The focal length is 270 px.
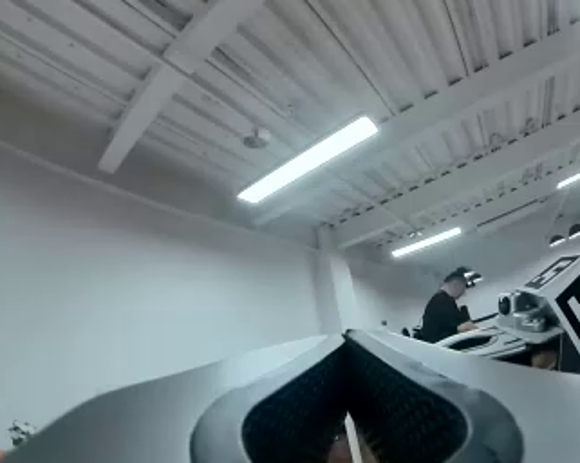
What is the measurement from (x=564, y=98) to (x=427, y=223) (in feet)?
9.493

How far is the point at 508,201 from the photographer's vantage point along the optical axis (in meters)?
3.574

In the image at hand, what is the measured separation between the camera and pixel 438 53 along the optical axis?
1.445 meters

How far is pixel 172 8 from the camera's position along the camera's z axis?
116.7 cm

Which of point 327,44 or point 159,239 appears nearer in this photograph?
point 327,44

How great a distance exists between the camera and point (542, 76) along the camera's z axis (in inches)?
50.40

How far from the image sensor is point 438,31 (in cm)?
129.0

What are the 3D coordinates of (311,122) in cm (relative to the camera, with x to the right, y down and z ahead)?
(15.4, -87.4, 206.2)

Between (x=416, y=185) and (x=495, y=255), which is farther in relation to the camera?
(x=495, y=255)

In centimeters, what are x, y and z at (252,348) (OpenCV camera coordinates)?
(-38.6, 112.8, 263.5)

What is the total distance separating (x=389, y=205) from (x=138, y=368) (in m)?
3.197

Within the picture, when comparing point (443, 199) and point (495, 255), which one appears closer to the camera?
point (443, 199)

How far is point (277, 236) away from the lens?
331.4cm

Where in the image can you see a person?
[447, 306]

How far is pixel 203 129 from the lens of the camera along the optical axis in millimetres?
2053

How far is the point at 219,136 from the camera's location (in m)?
2.147

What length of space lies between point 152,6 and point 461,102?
7.141 feet

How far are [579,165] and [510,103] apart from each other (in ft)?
8.625
